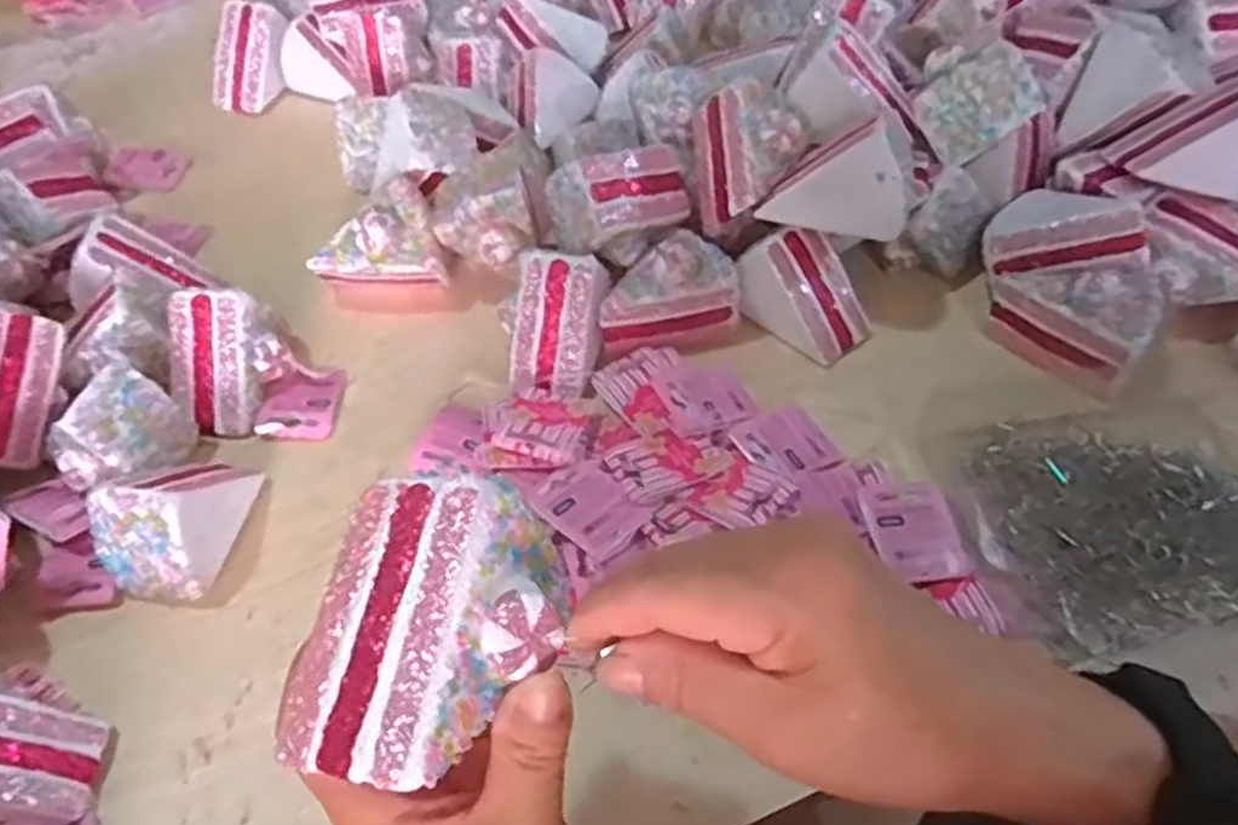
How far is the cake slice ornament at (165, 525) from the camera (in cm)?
49.4
